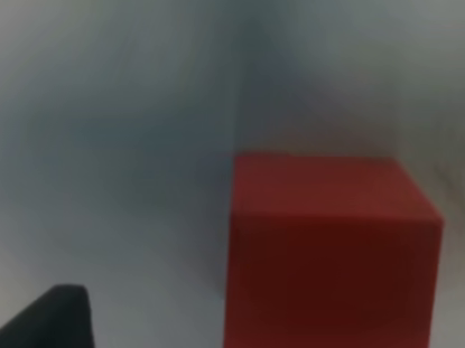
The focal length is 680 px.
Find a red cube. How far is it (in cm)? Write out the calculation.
Pixel: (335, 236)
Endpoints: (228, 275), (434, 286)
Span in pixels = √((434 − 228)² + (286 − 275)²) = 206 px
Actual span ≈ 4.0 cm
Depth = focal length × actual span ÷ span in pixels = 680 × 4.0 ÷ 206 = 13.2 cm
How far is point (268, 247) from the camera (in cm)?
12.9
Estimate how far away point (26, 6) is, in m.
0.159
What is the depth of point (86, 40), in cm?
16.1
